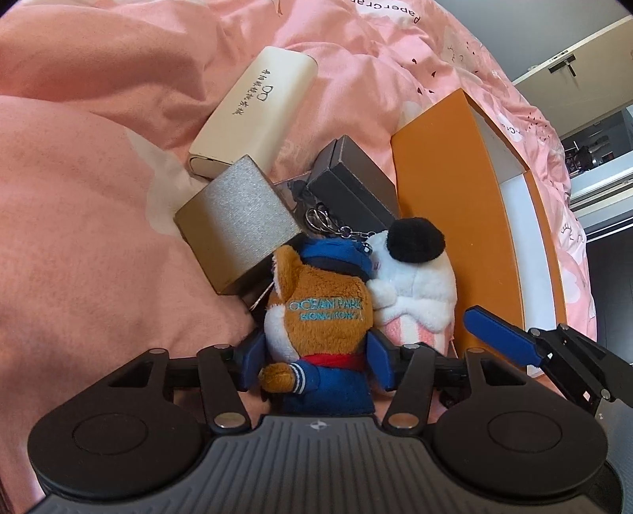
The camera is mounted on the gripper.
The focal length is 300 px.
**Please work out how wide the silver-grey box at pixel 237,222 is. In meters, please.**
0.058 meters

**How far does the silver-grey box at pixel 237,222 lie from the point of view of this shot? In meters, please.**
0.157 meters

